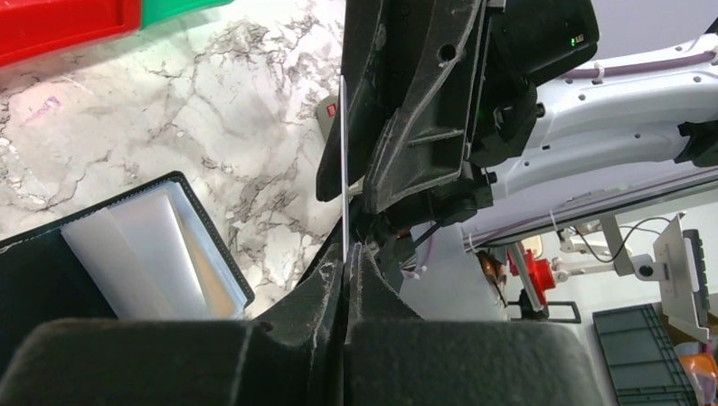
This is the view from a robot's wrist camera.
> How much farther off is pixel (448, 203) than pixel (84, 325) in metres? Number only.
0.408
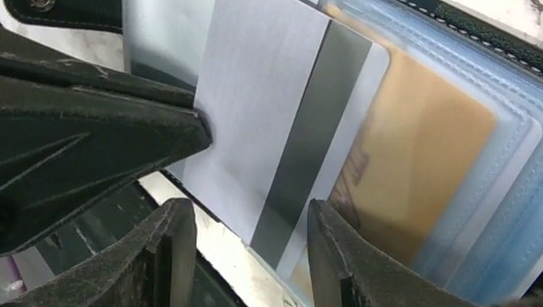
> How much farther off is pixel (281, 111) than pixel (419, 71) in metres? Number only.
0.030
